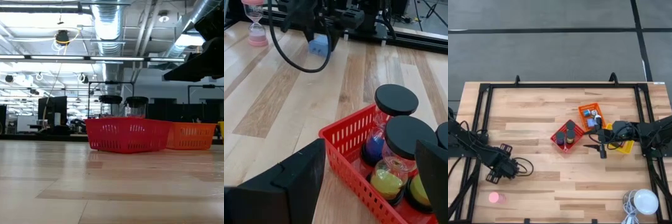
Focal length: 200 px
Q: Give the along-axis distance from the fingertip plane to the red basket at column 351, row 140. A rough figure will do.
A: about 14 cm
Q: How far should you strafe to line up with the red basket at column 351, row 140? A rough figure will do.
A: left 1 cm
